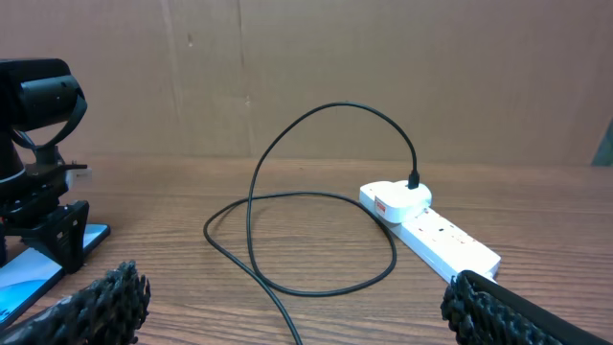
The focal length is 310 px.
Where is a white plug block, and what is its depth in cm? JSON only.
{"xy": [450, 250], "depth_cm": 33.8}
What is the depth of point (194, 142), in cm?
65.2
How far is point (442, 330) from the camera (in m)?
0.280
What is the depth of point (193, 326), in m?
0.289
